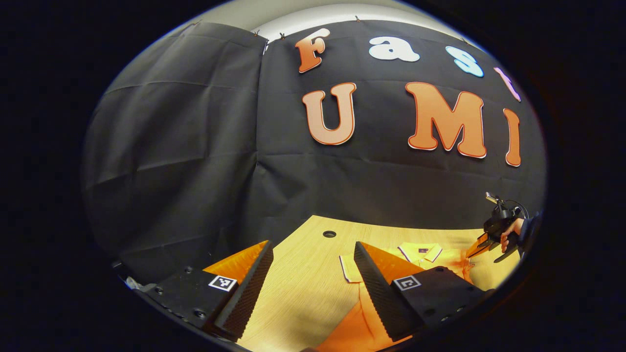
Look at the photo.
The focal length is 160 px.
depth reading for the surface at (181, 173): 0.526 m
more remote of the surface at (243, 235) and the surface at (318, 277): the surface at (243, 235)
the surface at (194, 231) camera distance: 0.575 m
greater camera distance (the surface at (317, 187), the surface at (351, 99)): the surface at (317, 187)
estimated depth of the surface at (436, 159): 0.487 m
